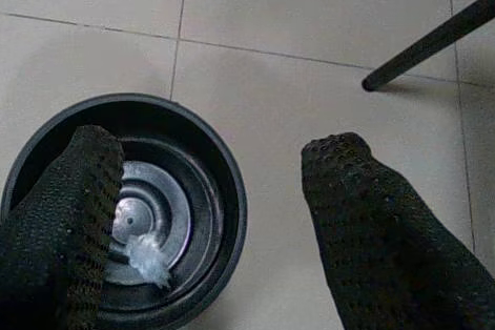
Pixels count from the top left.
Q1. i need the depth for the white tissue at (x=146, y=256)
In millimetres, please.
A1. 584

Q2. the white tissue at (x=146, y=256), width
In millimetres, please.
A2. 45

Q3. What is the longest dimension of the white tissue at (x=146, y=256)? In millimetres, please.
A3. 66

